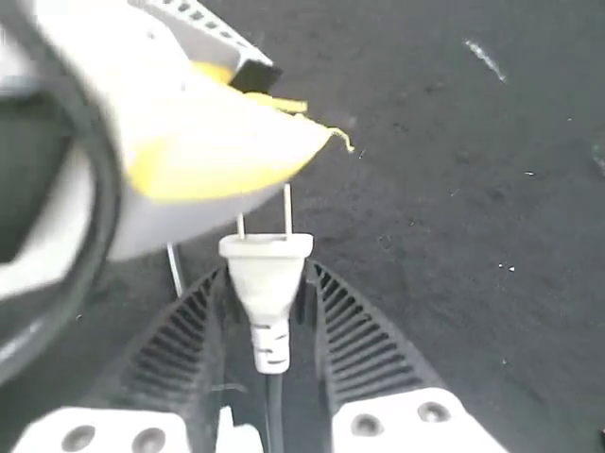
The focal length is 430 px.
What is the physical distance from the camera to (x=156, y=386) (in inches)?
3.24

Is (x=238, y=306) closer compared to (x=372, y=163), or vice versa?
(x=238, y=306)

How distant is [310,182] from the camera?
0.673 feet

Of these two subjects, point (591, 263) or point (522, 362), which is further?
point (591, 263)

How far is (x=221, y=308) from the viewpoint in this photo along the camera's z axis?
0.367 feet

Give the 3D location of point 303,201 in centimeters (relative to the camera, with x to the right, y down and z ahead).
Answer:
(0.3, -0.9, 20.1)

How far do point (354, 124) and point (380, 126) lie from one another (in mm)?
14

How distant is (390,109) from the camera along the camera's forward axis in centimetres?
23.3

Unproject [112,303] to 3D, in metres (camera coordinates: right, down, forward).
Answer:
(-0.072, 0.032, 0.167)

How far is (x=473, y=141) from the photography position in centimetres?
23.9

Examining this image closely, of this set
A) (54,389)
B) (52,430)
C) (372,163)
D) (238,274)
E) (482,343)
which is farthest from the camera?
(372,163)

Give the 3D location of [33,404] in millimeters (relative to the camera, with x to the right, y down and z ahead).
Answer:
(-92, 64, 149)

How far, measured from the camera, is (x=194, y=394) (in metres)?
0.082

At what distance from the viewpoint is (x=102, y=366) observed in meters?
0.159

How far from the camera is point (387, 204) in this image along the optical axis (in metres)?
0.211

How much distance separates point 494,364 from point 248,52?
0.169 m

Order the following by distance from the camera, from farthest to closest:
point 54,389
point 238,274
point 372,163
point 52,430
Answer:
1. point 372,163
2. point 54,389
3. point 238,274
4. point 52,430

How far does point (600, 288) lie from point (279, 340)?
0.190 meters

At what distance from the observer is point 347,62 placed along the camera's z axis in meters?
0.237

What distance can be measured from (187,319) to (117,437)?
34mm

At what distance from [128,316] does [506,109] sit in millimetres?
232

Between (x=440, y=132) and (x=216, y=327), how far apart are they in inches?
7.09

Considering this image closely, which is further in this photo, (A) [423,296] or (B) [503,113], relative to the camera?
(B) [503,113]
